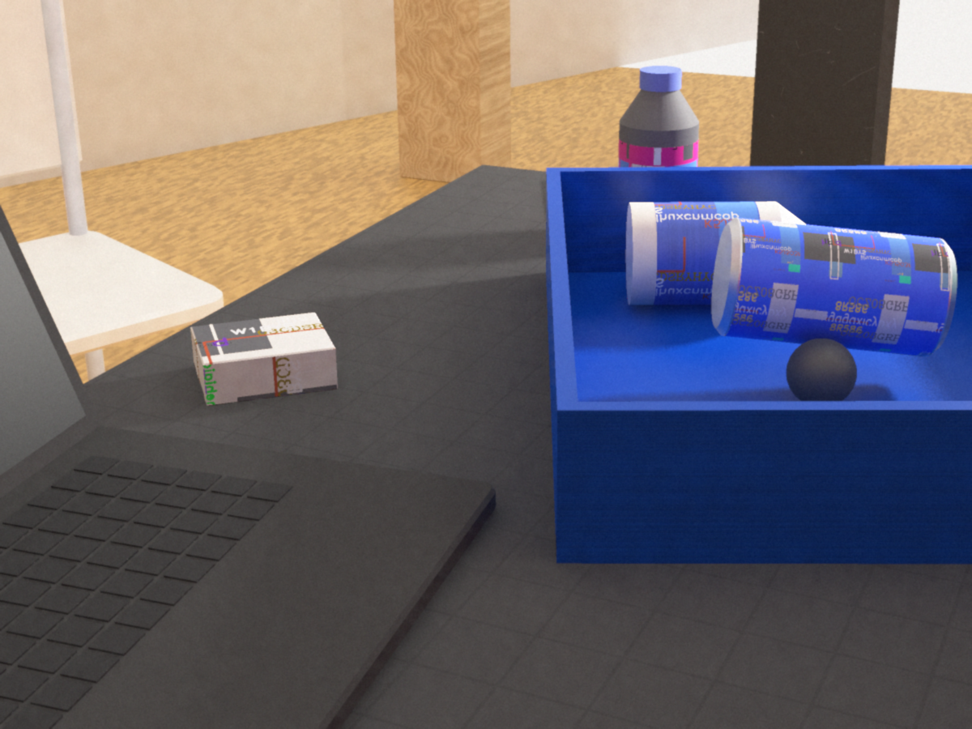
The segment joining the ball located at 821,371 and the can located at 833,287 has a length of 5 cm.
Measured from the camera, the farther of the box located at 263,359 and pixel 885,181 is pixel 885,181.
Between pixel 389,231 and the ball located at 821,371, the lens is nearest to the ball located at 821,371.
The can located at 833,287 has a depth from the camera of 78 cm.
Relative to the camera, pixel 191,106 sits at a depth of 455 cm.
